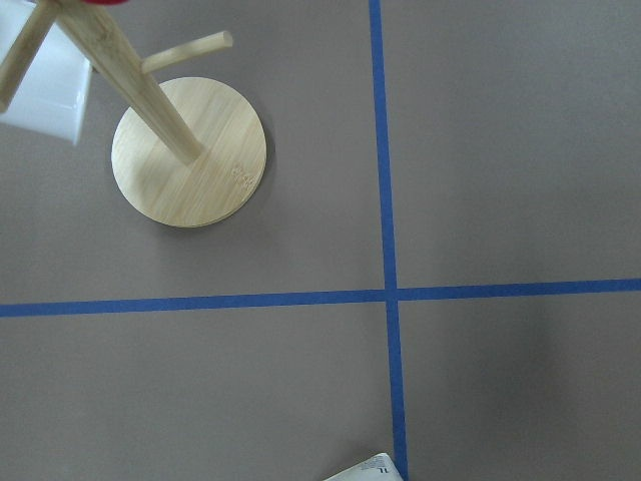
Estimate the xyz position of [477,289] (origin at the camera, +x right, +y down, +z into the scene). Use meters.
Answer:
(0.127, 0.038, 0.376)

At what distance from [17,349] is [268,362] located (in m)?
0.200

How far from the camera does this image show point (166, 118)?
0.303 m

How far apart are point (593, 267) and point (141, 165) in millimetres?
376

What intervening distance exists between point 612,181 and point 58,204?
463 mm

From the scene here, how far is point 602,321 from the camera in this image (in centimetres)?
37.3

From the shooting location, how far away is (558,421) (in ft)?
1.187

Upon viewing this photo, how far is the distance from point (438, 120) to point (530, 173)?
0.089 m

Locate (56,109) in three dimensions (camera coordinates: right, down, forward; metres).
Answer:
(-0.146, -0.073, 0.256)

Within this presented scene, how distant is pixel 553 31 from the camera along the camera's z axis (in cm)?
40.9

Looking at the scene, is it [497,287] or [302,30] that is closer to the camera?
[497,287]

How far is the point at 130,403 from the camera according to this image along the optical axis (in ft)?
1.187

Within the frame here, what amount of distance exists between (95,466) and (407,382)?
248 mm

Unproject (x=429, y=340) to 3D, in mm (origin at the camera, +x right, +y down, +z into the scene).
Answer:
(86, 78, 370)

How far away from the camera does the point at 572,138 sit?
395 millimetres

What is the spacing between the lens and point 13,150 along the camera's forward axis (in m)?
0.392

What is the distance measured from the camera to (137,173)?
1.230 feet

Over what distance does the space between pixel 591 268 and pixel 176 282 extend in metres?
0.337

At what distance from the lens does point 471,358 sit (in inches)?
14.50

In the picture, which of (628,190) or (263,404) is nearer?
(263,404)

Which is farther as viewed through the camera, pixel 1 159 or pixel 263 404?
pixel 1 159
